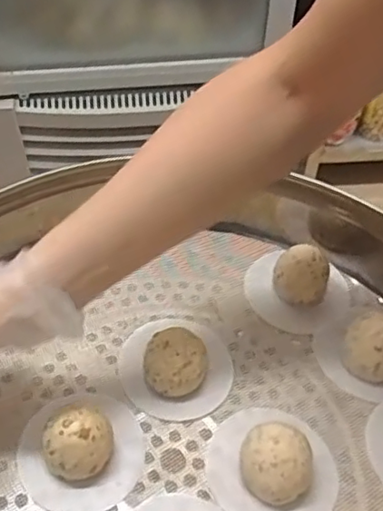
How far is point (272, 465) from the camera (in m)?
0.410
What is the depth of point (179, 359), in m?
0.470
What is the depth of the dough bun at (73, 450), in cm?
44.4
